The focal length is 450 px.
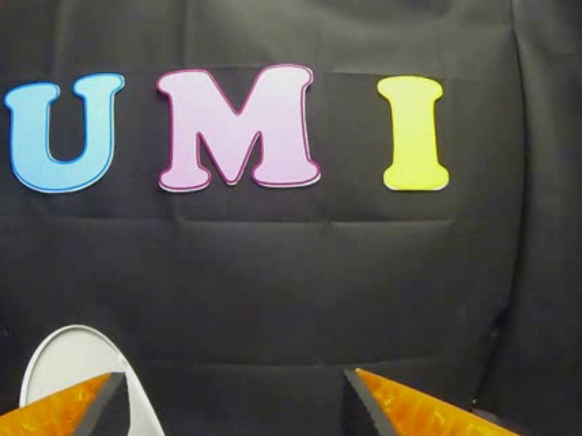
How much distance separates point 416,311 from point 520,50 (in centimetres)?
85.6

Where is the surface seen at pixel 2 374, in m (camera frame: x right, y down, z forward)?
(-0.708, 0.465, 0.885)

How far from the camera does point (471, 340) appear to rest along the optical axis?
1034 mm

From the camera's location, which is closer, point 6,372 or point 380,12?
point 6,372

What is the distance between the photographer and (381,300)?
0.97m

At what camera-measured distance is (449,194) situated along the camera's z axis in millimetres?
1005

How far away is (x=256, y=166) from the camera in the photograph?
3.099ft

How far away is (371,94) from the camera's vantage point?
3.269 ft

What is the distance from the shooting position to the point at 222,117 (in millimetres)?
945

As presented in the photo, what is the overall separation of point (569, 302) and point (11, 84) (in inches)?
58.38

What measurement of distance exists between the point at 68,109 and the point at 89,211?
0.28 m

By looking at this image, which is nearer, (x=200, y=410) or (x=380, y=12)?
(x=200, y=410)

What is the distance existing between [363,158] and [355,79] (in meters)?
0.22

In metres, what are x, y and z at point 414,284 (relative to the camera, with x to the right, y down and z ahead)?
(0.284, 0.175, 0.988)

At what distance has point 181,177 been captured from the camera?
0.92 meters

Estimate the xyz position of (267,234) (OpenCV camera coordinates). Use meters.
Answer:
(-0.049, 0.040, 0.938)

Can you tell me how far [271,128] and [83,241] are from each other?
0.50 meters

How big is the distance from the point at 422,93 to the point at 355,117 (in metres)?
0.20

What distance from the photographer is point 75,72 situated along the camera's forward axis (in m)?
0.92

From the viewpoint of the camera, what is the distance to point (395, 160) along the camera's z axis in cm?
98.7
